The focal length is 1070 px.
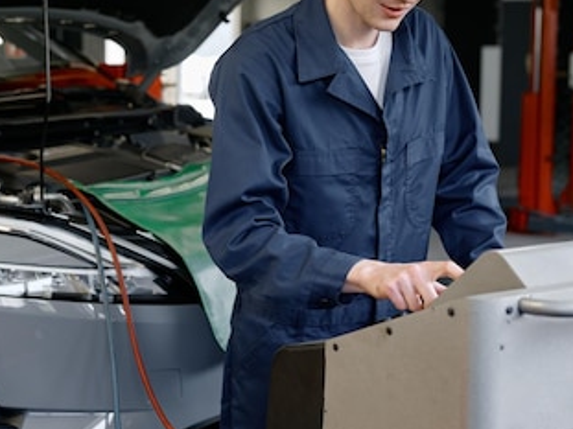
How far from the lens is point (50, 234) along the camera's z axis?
2227 mm

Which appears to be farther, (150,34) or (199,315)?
(150,34)

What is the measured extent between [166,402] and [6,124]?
3.51ft

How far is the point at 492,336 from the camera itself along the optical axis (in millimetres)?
1309

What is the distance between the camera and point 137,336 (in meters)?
2.25

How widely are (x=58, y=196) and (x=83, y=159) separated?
44 centimetres

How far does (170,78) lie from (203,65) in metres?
0.40

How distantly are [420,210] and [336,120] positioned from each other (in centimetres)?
25

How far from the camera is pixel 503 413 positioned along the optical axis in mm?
1333

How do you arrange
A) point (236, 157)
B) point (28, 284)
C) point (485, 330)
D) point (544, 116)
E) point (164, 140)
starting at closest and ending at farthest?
point (485, 330) → point (236, 157) → point (28, 284) → point (164, 140) → point (544, 116)

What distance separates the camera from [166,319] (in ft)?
7.55

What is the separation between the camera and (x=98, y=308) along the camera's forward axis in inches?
86.5

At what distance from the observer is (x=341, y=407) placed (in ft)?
5.03

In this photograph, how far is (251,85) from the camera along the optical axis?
1777mm

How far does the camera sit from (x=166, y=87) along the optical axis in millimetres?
7481

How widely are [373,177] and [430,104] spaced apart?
0.19m

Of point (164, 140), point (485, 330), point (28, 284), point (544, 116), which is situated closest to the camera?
point (485, 330)

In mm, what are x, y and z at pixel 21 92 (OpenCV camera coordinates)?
(-843, -386, 3370)

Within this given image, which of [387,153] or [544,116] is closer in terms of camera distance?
[387,153]

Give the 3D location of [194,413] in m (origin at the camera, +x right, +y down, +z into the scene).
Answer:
(-0.20, 0.43, 2.33)

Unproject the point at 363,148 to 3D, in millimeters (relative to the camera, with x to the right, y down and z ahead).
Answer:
(132, -114, 1833)

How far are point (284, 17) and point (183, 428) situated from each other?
3.07ft

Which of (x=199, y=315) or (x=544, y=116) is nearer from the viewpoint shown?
(x=199, y=315)
